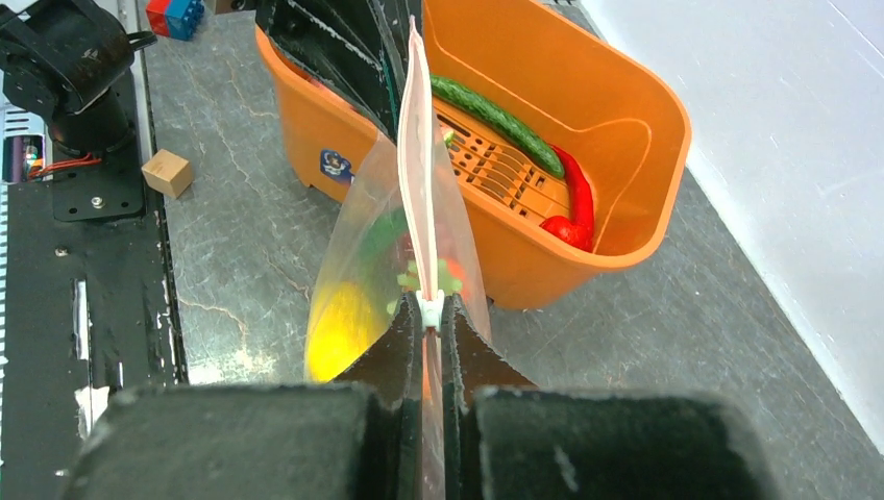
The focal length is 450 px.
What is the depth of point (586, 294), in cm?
52.5
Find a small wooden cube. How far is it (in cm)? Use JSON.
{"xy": [167, 171], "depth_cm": 42.5}
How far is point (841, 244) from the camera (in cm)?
55.2
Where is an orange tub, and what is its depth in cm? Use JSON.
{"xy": [593, 103], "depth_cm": 52.1}
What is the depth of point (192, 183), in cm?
45.8
